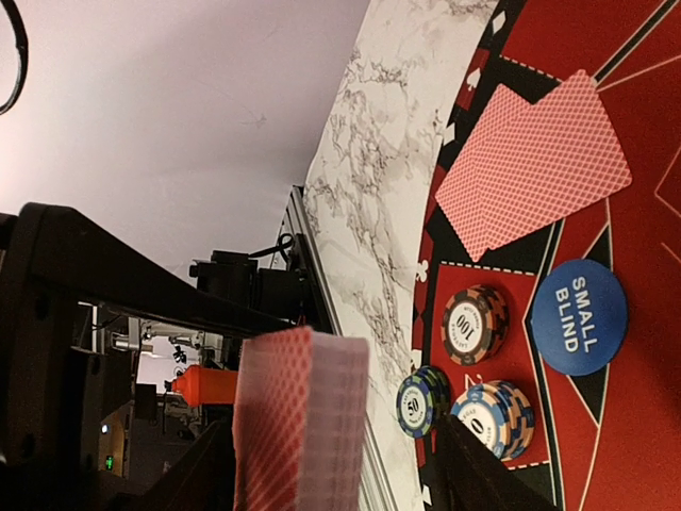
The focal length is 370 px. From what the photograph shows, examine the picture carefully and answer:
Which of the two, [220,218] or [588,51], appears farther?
[220,218]

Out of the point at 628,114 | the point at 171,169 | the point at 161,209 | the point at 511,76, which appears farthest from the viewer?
the point at 161,209

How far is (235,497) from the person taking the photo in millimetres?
84

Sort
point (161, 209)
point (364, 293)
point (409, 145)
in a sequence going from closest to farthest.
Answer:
point (409, 145) → point (364, 293) → point (161, 209)

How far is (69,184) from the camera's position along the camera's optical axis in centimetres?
53.1

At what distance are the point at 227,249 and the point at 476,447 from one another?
678 millimetres

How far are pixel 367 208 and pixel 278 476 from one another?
0.970 feet

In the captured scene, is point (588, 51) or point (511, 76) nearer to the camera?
point (588, 51)

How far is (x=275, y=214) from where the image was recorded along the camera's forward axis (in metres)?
0.668

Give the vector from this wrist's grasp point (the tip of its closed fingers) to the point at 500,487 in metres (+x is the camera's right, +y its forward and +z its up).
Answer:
(0.033, -0.036, 0.005)

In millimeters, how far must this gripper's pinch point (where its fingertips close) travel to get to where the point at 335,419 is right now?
42

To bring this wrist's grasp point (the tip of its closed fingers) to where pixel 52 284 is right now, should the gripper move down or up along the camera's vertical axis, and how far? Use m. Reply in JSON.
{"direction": "up", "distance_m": 0.044}

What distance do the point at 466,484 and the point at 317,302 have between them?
355 mm

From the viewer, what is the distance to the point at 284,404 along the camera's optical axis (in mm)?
66

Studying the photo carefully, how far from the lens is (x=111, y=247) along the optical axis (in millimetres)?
83

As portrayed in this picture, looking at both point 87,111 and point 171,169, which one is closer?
point 87,111

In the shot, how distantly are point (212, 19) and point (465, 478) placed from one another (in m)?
0.538

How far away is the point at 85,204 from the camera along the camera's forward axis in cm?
56.9

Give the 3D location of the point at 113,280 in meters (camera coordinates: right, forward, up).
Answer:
(-0.055, 0.082, -0.007)

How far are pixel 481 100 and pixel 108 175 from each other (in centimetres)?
58.5

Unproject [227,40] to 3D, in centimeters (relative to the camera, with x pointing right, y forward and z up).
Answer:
(-14.5, 43.8, 29.4)

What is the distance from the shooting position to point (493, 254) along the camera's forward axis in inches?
7.26

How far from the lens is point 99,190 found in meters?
0.554

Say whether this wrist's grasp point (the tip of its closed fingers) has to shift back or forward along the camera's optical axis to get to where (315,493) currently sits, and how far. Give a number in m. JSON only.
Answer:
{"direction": "back", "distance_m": 0.039}

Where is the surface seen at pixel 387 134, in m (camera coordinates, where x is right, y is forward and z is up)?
(0.051, 0.319, 0.107)

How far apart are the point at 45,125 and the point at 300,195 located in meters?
0.450

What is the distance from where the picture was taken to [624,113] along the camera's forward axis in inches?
4.42
